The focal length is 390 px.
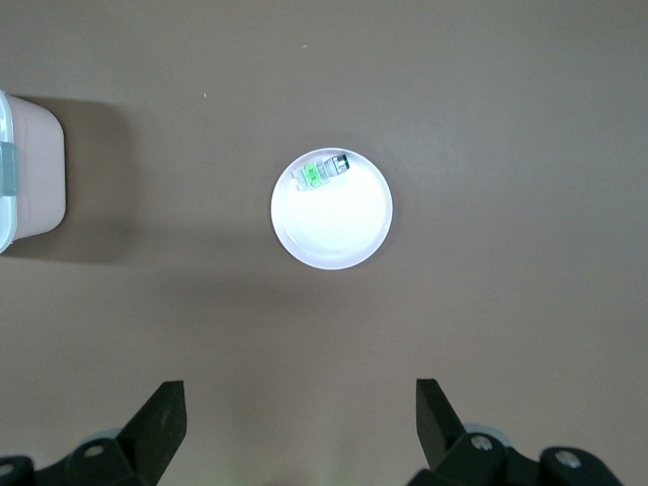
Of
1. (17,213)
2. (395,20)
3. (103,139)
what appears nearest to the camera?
(17,213)

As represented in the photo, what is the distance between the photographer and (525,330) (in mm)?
631

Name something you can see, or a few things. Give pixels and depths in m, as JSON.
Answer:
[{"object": "pink plate", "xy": [334, 228], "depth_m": 0.617}]

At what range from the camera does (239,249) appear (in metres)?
0.631

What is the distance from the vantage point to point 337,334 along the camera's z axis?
645mm

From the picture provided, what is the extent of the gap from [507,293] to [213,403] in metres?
0.526

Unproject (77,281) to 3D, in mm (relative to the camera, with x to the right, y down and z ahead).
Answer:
(-416, 63, 650)

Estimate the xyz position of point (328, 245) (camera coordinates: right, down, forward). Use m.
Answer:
(0.004, 0.001, 0.619)

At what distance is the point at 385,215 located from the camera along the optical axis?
603 millimetres

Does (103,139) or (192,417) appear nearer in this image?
(103,139)

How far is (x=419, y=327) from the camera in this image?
637 millimetres

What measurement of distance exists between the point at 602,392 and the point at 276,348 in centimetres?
54.4

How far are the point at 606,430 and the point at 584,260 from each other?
297mm

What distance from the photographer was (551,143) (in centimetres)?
58.6

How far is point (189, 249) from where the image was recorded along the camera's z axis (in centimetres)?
63.4

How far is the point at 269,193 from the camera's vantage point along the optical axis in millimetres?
615

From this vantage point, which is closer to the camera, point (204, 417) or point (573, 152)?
point (573, 152)

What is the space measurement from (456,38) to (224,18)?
34.5 centimetres
